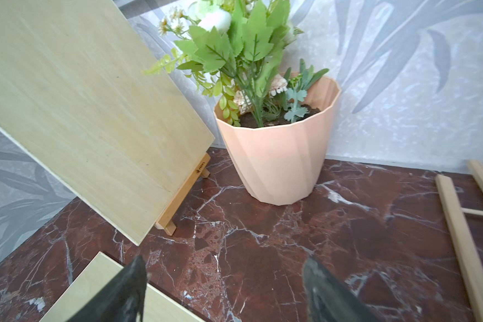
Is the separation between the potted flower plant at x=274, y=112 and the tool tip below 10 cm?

no

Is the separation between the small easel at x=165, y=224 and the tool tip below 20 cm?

no

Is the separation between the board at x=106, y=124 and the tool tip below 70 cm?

yes

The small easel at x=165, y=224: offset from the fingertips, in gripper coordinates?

10.9 cm left, 17.0 cm down, 19.4 cm forward

